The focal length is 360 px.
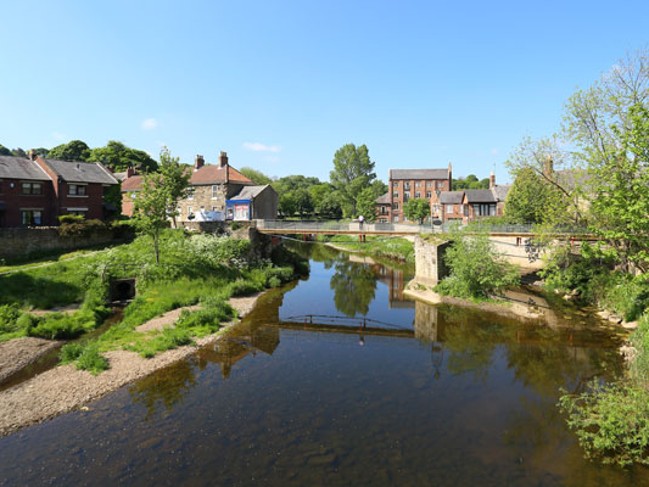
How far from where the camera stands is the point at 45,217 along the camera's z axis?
1663 inches

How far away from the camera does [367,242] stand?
2630 inches

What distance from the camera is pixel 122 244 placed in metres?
40.9

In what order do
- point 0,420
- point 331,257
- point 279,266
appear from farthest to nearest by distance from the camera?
point 331,257
point 279,266
point 0,420

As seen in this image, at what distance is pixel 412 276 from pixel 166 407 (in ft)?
105

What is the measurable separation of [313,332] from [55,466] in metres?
15.1

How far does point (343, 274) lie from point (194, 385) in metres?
29.5

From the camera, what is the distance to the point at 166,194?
33693 millimetres

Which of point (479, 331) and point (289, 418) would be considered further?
point (479, 331)

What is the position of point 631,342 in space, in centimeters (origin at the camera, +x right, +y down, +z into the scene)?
(1696, 549, 1955)

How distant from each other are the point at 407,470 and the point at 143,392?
11.7 metres

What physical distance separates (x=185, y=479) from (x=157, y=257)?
25.3m

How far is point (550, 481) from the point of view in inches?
431

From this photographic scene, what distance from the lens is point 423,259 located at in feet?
118

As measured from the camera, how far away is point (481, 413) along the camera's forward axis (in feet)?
47.9

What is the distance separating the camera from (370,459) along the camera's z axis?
12066 millimetres

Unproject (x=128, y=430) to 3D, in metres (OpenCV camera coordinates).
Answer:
(-7.22, 6.91, 13.62)

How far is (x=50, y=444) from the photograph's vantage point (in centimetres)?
1276

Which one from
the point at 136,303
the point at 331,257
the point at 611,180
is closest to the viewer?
the point at 611,180

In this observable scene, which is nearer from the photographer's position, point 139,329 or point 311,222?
point 139,329

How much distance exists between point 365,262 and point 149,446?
42950 mm

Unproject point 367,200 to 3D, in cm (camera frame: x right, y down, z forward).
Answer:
(889, -891, 7484)

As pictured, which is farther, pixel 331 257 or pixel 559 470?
pixel 331 257
